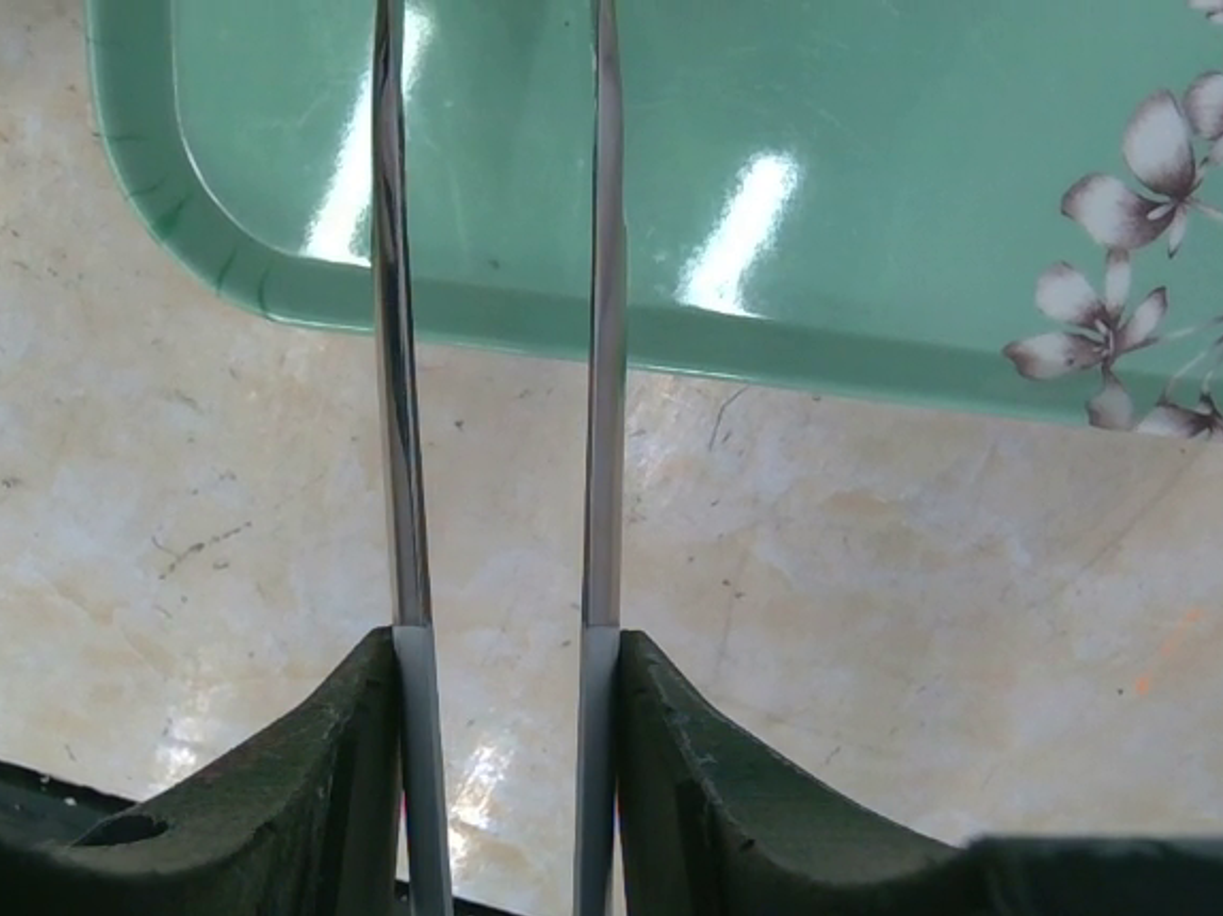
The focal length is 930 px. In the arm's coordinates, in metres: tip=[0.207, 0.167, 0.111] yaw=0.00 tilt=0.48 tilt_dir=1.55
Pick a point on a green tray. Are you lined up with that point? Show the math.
Green tray: pixel (919, 165)
Where the gripper would land: (517, 452)
Error right in the picture ~ 0.091 m
Error up in the picture ~ 0.072 m
Picture right, in the arm's axes = (cos(yaw), sin(yaw)) = (cos(0.00), sin(0.00)) = (1.000, 0.000)
Picture up, in the arm's axes = (-sin(yaw), cos(yaw)) = (0.000, 1.000)
Move = error right * picture right + error up * picture up = 0.091 * (1.000, 0.000) + 0.072 * (0.000, 1.000) = (0.091, 0.072) m
Goal = tip + move = (0.207, 0.167) + (0.091, 0.072) = (0.298, 0.239) m
Distance to move = sqrt(0.091**2 + 0.072**2) = 0.116 m
Lined up (within 0.02 m)? 0.116 >= 0.02, so no
